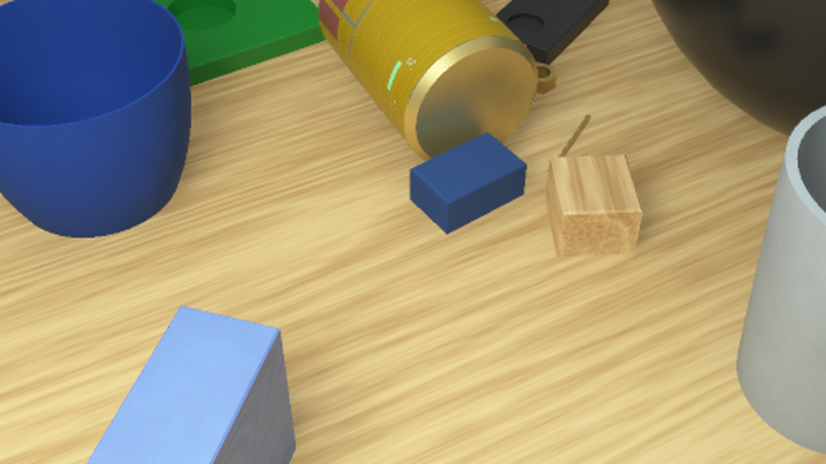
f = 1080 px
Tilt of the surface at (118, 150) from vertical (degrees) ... 3
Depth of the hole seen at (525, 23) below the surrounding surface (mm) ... 3
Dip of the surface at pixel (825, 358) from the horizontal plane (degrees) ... 86
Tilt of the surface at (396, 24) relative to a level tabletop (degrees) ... 37
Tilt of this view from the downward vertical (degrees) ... 45
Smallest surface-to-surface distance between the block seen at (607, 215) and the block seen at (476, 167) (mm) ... 10
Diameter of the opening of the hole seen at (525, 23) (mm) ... 21
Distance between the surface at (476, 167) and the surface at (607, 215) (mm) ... 68
